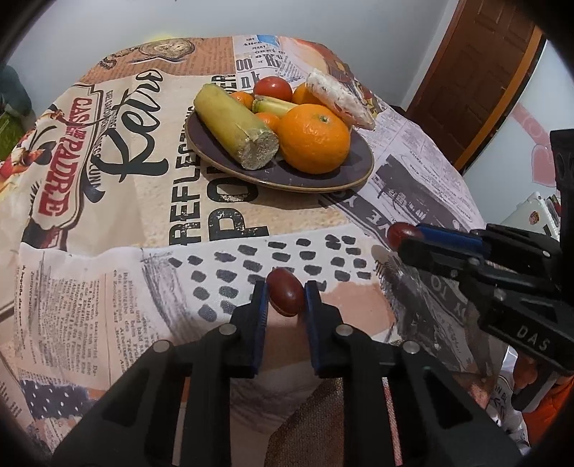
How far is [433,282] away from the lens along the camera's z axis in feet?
0.524

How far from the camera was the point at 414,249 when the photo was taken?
11.3cm

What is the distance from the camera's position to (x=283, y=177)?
172 mm

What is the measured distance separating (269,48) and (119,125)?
0.368 metres

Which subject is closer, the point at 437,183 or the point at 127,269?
the point at 127,269

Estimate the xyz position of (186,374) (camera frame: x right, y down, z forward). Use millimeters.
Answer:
(-37, 53, 62)

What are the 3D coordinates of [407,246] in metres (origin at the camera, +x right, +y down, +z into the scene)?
(0.071, 0.009, 0.117)

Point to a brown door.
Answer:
(477, 72)

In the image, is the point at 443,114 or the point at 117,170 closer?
the point at 117,170

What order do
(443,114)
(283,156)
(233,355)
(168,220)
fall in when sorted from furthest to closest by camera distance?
(443,114), (283,156), (168,220), (233,355)

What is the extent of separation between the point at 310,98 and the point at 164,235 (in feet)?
0.647

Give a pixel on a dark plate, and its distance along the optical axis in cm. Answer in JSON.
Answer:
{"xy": [353, 172], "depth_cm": 19.2}

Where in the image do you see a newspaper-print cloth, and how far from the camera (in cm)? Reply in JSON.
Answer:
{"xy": [108, 201], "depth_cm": 13.5}

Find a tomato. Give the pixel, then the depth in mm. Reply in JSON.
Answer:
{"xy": [273, 89], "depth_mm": 214}

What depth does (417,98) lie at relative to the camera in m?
1.550

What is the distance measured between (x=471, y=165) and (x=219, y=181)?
1370mm

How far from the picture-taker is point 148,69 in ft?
0.809

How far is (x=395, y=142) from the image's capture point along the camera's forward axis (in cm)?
27.1

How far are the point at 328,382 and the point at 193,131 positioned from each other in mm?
212

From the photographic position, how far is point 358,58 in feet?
3.936

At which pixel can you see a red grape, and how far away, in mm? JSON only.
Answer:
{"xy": [286, 292], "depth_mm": 115}

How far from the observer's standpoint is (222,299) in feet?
0.395
